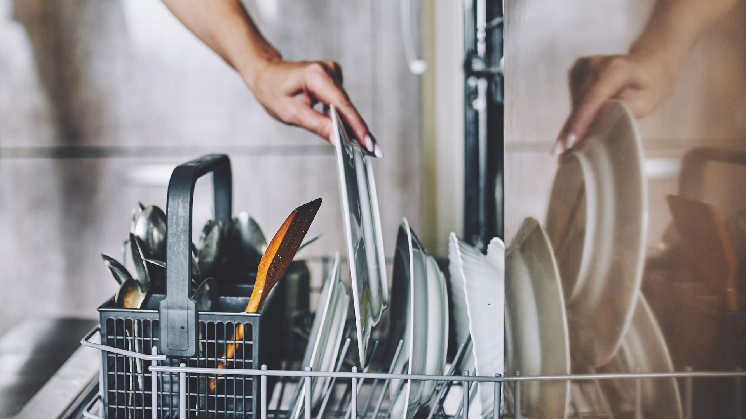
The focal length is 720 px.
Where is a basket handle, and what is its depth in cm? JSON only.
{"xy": [182, 250], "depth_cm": 59.2}
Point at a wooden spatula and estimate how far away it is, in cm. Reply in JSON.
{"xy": [275, 265], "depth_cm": 64.2}
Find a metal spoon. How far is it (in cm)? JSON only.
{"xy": [132, 302], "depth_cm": 68.7}
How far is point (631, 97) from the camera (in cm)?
43.5
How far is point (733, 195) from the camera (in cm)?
40.3
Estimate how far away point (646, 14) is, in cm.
42.2
